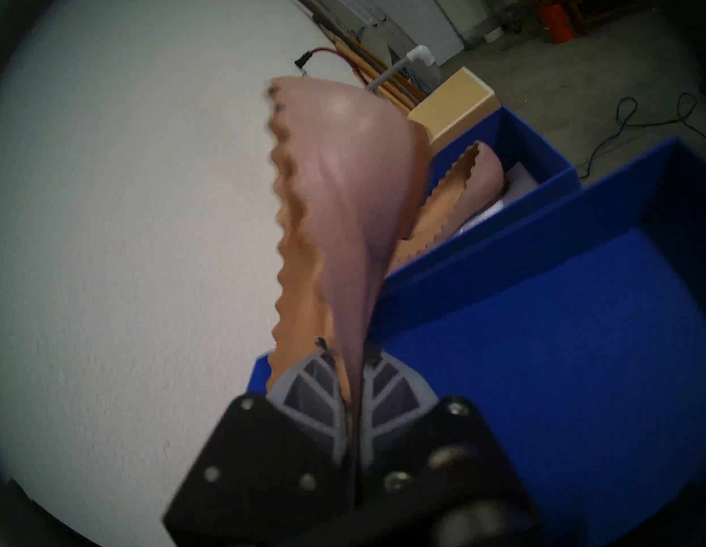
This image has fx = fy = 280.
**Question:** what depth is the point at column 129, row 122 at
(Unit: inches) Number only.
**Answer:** 11.4

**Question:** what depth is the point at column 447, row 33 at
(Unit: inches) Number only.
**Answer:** 118.7

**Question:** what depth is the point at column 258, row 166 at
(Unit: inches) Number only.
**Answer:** 18.0

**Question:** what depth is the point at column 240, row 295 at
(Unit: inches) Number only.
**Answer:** 12.9

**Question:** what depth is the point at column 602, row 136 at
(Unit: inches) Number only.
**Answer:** 48.3

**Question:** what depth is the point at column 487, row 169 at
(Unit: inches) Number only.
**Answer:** 12.4

